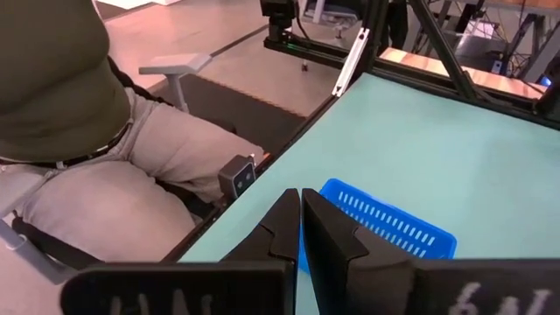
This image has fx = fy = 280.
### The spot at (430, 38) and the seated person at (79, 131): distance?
0.776 m

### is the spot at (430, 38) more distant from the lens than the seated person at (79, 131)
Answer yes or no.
no

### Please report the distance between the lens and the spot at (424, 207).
0.402 m

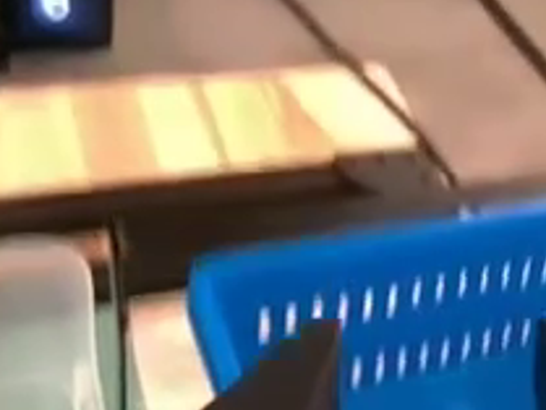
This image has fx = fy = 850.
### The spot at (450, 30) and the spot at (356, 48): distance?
0.318 m

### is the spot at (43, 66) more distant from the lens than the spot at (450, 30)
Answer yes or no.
no

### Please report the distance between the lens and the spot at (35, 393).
0.408 m

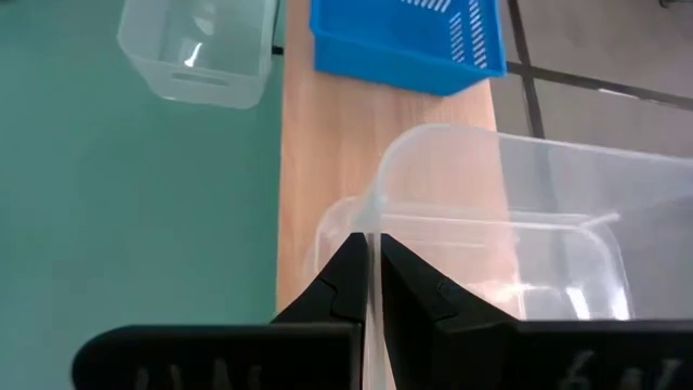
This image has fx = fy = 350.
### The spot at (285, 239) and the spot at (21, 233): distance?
0.273 m

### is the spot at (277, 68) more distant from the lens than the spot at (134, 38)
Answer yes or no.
yes

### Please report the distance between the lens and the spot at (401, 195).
0.161 m

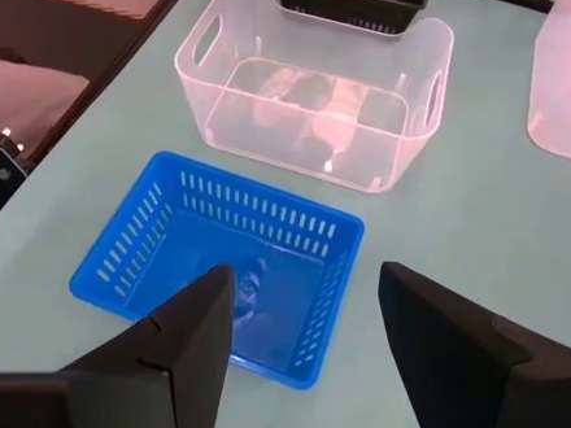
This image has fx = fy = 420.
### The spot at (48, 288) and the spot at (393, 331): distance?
0.281 m

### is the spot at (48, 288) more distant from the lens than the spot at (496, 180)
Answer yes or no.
no

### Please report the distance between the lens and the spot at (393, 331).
0.096 m

